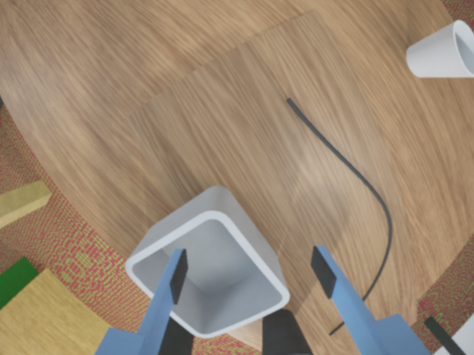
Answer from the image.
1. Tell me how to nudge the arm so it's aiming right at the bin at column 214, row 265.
Lining the jaws up with the bin requires a translation of 0.036 metres to the left and 0.099 metres down.
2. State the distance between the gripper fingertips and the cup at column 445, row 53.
Distance from the claw tips to the cup at column 445, row 53 is estimated at 0.305 metres.
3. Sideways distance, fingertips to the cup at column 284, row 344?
To be in line with the cup at column 284, row 344, the fingertips should slide 0.055 metres to the right.
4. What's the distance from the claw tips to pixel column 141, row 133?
The distance separating pixel column 141, row 133 from the fingertips is 0.195 metres.
